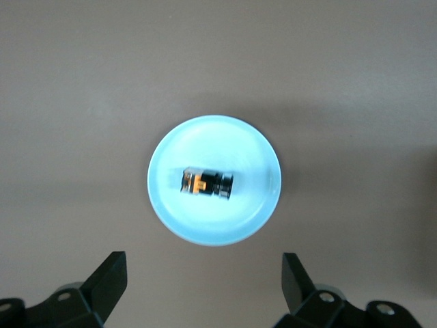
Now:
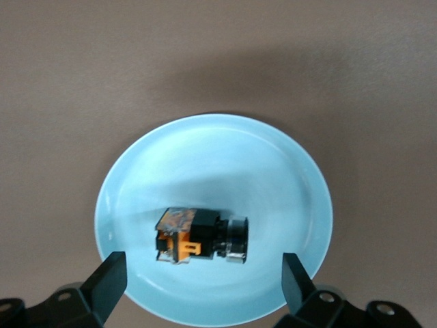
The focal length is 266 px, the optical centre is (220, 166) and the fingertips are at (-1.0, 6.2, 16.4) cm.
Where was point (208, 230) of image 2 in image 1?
[211, 178]
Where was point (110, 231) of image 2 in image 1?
[155, 175]
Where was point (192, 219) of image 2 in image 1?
[203, 171]
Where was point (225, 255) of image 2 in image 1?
[218, 193]
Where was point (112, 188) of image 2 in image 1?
[160, 150]
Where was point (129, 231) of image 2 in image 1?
[165, 178]
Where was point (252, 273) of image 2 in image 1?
[232, 209]
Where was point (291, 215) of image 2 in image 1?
[258, 180]
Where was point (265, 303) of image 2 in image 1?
[239, 230]
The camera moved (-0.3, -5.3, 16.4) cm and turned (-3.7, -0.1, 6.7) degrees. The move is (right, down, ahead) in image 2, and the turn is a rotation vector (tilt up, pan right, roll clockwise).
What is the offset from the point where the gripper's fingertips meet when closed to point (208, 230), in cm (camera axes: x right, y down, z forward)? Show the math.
Match in image 1: (211, 178)
Lens distortion: small
With the camera's turn undone = (211, 178) rotated by (3.7, 0.1, -6.7) degrees = (212, 162)
Shift in y = 162 - 230 = -68 px
Pixels from centre = 162 - 166 = -4 px
Depth = (focal length · move down - pixels from centre · move ahead) / shift = (266 · (-5.3) - (-4) · 16.4) / (-68) = (-1409.8 - (-65.6)) / (-68) = -1344.2 / (-68) = 19.8 cm
Right of the camera = (x - centre x) · depth / focal length = (208 - 220) · 19.8 / 266 = -0.9 cm
Down from the camera = (y - centre y) · depth / focal length = (230 - 166) · 19.8 / 266 = 4.8 cm
Offset = (right, down, depth) - fingertips = (-0.9, 4.8, 19.8) - (-1.0, 6.2, 16.4) = (0.1, -1.4, 3.4) cm
Between the fingers? no
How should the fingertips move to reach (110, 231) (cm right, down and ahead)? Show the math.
Match in image 1: (155, 175)
Lens distortion: small
With the camera's turn undone = (155, 175) rotated by (3.7, 0.1, -6.7) degrees = (156, 165)
Shift in y = 165 - 231 = -66 px
Pixels from centre = 165 - 166 = -1 px
Depth = (focal length · move down - pixels from centre · move ahead) / shift = (266 · (-5.3) - (-1) · 16.4) / (-66) = (-1409.8 - (-16.4)) / (-66) = -1393.4 / (-66) = 21.1 cm
Right of the camera = (x - centre x) · depth / focal length = (110 - 220) · 21.1 / 266 = -8.7 cm
Down from the camera = (y - centre y) · depth / focal length = (231 - 166) · 21.1 / 266 = 5.2 cm
Offset = (right, down, depth) - fingertips = (-8.7, 5.2, 21.1) - (-1.0, 6.2, 16.4) = (-7.7, -1.0, 4.7) cm
Between the fingers? no
